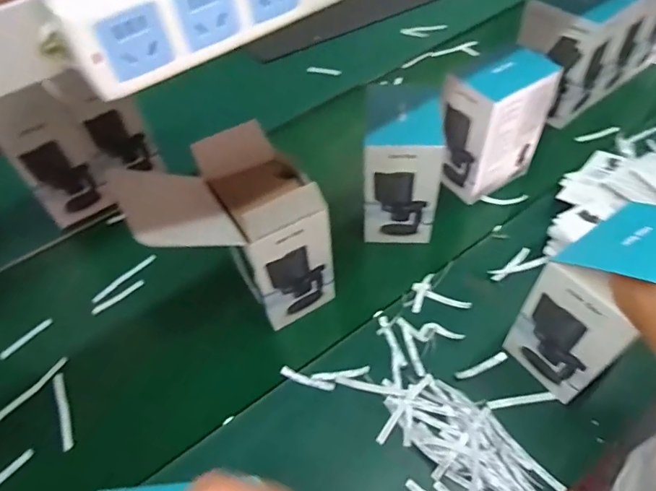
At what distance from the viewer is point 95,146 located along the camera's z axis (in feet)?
2.959

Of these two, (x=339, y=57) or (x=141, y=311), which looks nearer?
(x=141, y=311)

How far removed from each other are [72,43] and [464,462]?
635mm

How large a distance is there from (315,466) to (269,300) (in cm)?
25.6

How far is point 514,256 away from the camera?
0.839 m

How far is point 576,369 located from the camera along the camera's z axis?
624 mm

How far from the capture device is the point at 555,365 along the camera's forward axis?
65.4cm

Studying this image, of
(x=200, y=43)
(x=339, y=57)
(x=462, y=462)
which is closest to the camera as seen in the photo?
(x=200, y=43)

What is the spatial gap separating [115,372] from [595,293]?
80.9 cm

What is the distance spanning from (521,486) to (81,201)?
90.0 cm

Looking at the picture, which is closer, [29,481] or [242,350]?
[29,481]

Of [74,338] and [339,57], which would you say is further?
[339,57]

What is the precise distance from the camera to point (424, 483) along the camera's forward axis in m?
0.636

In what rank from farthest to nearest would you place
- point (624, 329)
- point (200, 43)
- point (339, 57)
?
1. point (339, 57)
2. point (624, 329)
3. point (200, 43)

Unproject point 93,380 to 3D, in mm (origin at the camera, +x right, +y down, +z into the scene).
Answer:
(-426, 246, 872)

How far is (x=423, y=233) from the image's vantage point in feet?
2.799

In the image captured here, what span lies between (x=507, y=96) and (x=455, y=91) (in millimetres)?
91

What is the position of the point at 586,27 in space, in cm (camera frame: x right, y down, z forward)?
(47.7, -40.4, 88.6)

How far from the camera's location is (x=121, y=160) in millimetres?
958

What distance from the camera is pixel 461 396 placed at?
69.5 cm

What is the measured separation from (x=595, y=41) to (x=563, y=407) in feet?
2.200

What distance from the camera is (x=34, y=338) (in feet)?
2.715

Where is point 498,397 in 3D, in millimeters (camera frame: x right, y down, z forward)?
(249, 221, 697)
